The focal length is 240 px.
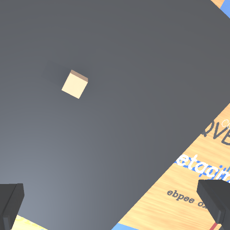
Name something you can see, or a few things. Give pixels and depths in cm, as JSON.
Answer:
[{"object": "cube", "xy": [75, 84], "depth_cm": 28.5}]

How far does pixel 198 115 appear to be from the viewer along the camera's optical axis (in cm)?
34.2

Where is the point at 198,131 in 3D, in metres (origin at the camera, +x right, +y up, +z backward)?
(0.120, -0.025, -0.352)

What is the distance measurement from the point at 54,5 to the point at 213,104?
0.799 feet

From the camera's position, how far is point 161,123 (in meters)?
0.341

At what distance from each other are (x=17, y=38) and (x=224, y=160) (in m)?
0.340

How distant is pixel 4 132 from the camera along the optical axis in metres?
0.322

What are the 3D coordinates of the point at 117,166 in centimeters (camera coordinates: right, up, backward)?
(0.3, -7.7, -35.9)

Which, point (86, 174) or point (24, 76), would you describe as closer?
point (24, 76)

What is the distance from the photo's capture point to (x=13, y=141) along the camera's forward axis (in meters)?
0.328

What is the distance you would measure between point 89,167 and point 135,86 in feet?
0.452

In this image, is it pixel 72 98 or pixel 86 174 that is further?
pixel 86 174

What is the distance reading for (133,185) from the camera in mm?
374

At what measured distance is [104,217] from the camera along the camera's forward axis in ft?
1.281

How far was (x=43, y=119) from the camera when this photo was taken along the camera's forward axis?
0.321 metres

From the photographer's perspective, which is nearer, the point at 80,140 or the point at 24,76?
the point at 24,76

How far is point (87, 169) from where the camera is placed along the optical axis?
35.6 centimetres

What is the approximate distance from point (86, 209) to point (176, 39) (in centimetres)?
28.7
